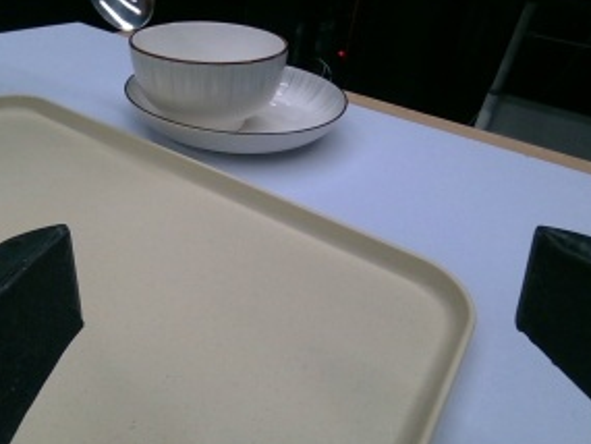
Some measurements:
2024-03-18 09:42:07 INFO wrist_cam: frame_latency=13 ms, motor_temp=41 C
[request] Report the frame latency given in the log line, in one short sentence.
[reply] The frame latency is 13 ms.
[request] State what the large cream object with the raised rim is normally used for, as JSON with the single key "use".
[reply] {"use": "carrying or serving food and dishes"}
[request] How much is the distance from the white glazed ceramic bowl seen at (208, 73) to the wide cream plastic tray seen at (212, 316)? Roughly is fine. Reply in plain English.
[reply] ~16 centimeters
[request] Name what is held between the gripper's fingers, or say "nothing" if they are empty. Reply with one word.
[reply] Nothing
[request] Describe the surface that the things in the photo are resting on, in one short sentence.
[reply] They are resting on a pale, flat tabletop with a light brown edge.
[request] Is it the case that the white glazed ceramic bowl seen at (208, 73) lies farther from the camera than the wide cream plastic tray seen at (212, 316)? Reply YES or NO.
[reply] YES
